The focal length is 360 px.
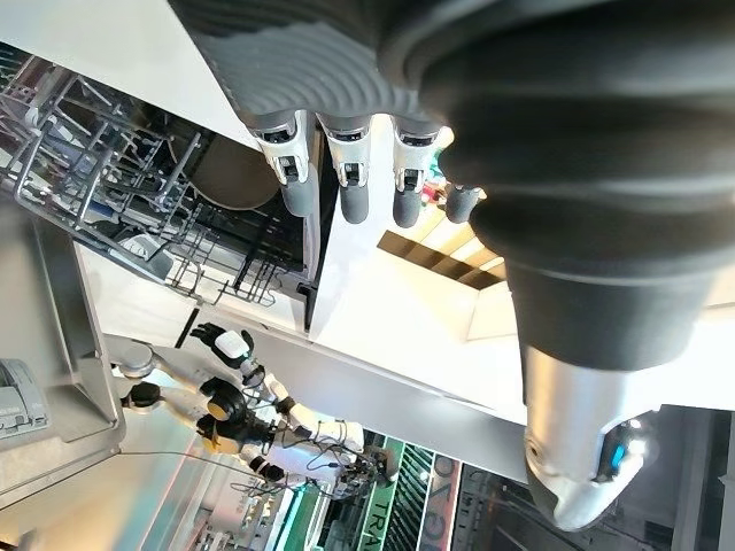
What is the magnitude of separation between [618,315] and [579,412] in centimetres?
3.6

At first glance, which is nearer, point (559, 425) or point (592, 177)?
point (592, 177)

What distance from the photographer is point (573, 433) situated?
0.10 metres

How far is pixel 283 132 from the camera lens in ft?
0.37

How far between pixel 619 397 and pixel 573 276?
0.125 feet

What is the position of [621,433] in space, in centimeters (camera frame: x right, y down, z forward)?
(6.6, 3.7, 9.7)

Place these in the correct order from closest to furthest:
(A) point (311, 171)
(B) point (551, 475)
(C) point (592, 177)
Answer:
(C) point (592, 177), (B) point (551, 475), (A) point (311, 171)

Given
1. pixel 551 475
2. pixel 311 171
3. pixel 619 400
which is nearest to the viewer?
pixel 619 400

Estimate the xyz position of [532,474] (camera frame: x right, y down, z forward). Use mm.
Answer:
(53, 60, 122)

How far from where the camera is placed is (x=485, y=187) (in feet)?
0.21

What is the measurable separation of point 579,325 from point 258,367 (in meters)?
1.21

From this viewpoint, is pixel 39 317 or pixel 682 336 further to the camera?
pixel 39 317

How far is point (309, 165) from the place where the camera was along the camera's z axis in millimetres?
154

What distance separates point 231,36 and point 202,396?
1.39 metres

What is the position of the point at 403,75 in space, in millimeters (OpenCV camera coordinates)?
(5, -38, 62)

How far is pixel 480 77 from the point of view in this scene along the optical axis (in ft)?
0.17

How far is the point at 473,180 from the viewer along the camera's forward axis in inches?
2.61

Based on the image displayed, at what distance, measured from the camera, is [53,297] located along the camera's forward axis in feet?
1.86

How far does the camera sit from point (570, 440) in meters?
0.10

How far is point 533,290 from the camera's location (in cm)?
7.3

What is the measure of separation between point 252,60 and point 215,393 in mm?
1260

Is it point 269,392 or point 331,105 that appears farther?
point 269,392

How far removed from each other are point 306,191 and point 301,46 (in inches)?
3.66
